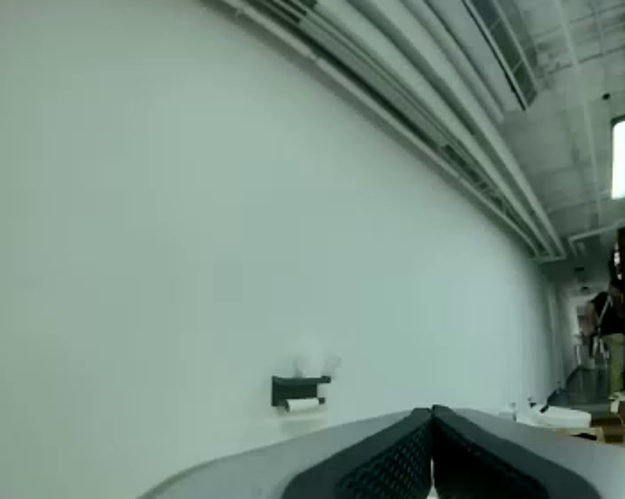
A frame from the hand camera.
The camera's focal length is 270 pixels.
From the camera's viewpoint, is the surface at [348, 236] closer in than the surface at [568, 277]? (yes/no) Yes.
From the camera's viewpoint, is the surface at [495, 277] closer in than the surface at [549, 325]? (yes/no) Yes.
Estimate how far the surface at [495, 277] lies from the surface at [470, 323] in the physical scene. No need to be exact. Use a full sentence. The surface at [470, 323] and the surface at [495, 277] sit about 0.8 metres from each other.
How much distance separates the camera from the surface at [595, 417]? No need to be exact. Use a full sentence. The image puts the surface at [595, 417] at a depth of 1.5 metres.
If I'm looking through this camera, how far away is the surface at [576, 141]? No need to be exact. Use a full sentence. Along the camera's viewing axis, the surface at [576, 141] is 1.5 metres out.
Find the depth of the surface at [470, 323]. No need to be exact. Use a full sentence. From where the picture was taken, the surface at [470, 323] is about 1.6 metres away.
Say how far the surface at [576, 141] is from the surface at [595, 417]. No need to be exact. Use a full sentence. As the crow flies, the surface at [576, 141] to the surface at [595, 417] is 3.0 metres.
Quick check: how far is the surface at [348, 236] from the surface at [549, 325]? No need to be exact. Use a full sentence. A string stretched from the surface at [348, 236] to the surface at [549, 325] would measure 4.2 metres.
